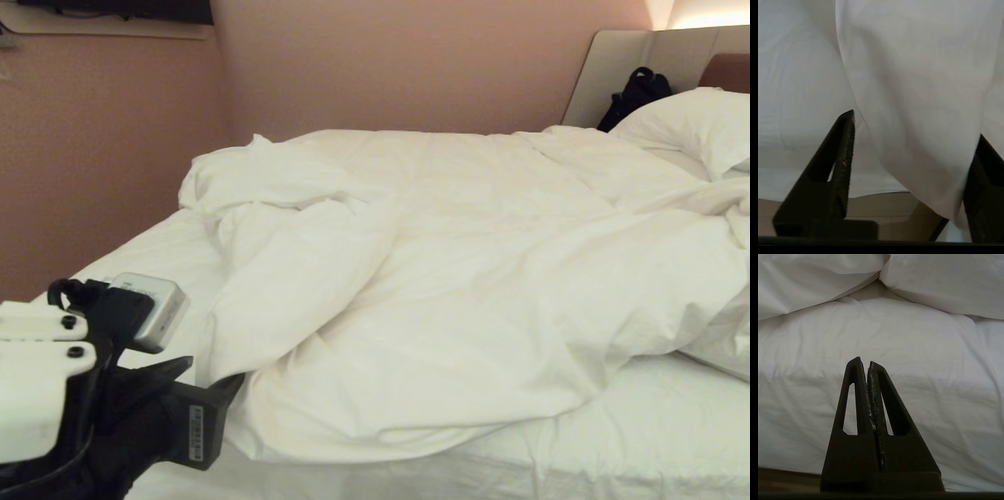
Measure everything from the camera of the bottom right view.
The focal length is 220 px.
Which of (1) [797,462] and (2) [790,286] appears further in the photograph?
(1) [797,462]

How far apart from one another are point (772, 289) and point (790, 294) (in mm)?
22

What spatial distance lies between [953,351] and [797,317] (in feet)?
0.746

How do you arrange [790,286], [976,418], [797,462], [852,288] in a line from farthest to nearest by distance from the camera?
1. [797,462]
2. [852,288]
3. [976,418]
4. [790,286]

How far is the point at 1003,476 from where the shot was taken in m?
0.356

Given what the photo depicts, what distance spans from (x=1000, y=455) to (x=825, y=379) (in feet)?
0.857

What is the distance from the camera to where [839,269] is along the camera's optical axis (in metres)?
0.286

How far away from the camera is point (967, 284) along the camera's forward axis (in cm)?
32.6

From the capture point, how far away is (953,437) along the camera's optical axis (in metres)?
0.315

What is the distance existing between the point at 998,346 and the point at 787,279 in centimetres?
29.4

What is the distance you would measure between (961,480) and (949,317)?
0.858ft

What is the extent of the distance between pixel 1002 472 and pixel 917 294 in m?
0.291

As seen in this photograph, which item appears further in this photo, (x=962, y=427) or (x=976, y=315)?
(x=976, y=315)

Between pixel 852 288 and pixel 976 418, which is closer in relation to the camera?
pixel 976 418

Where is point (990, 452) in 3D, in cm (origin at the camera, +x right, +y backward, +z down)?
(14.8, -32.5, 10.4)

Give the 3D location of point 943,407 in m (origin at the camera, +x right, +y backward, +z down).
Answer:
(0.078, -0.298, 0.039)

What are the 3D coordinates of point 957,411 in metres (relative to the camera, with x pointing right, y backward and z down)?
(0.096, -0.299, 0.044)

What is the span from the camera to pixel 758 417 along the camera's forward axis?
31.4cm

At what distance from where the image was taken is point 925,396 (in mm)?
296

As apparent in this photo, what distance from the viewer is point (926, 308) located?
35.6 centimetres

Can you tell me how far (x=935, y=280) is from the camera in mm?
322

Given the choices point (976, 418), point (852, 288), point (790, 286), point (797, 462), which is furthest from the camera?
point (797, 462)

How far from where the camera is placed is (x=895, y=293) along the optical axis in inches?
14.21
